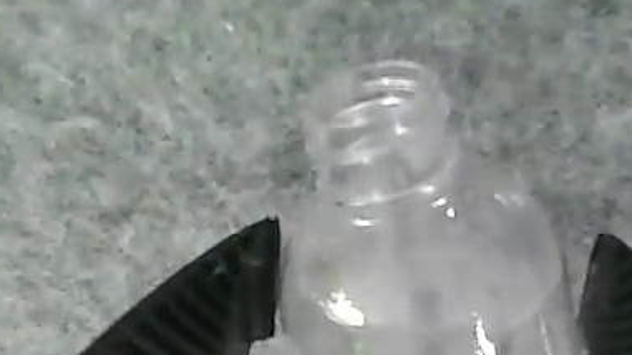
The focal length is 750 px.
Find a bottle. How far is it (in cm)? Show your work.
Pixel: (379, 231)
Opposite edges: (288, 335), (563, 268)
Size in pixels = √((563 − 288)² + (335 − 268)²) = 283 px
Real size ≈ 4.9 cm
Distance from the camera = focal length × real size / size in pixels = 750 × 4.9 / 283 = 13.0 cm
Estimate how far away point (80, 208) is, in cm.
13.3
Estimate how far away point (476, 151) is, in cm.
11.9
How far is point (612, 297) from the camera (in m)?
0.109
